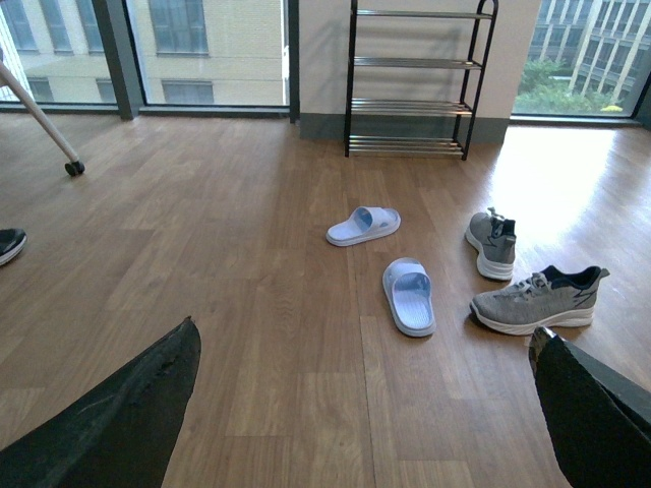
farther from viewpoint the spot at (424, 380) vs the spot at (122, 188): The spot at (122, 188)
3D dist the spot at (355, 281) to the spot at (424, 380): 12.1 inches
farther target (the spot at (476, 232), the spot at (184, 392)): The spot at (476, 232)
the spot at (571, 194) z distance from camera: 55.5 inches
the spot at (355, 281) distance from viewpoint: 37.8 inches
